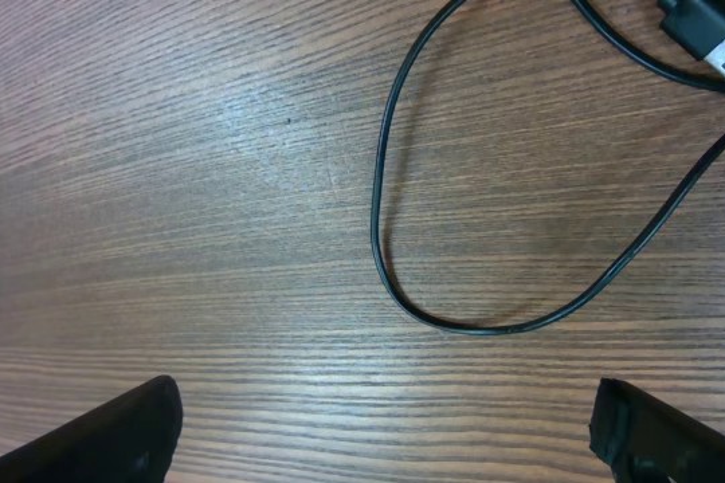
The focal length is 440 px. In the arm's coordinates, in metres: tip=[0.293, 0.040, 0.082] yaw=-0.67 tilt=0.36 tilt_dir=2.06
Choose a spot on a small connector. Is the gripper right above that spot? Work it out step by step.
Small connector: pixel (702, 22)
Spot straight below the gripper: (468, 263)
Gap right in the picture ≈ 0.065 m
Gap up in the picture ≈ 0.086 m
Picture right, in the arm's axes = (cos(yaw), sin(yaw)) = (cos(-0.67), sin(-0.67)) = (0.784, -0.621)
Picture up, in the arm's axes = (-sin(yaw), cos(yaw)) = (0.621, 0.784)
Move = gap right · picture right + gap up · picture up = 0.065 · (0.784, -0.621) + 0.086 · (0.621, 0.784) = (0.104, 0.027) m
Target = tip + move = (0.293, 0.040) + (0.104, 0.027) = (0.397, 0.067) m
Distance to move = √(0.104² + 0.027²) = 0.107 m
Lined up (within 0.02 m)? 0.107 ≥ 0.02, so no
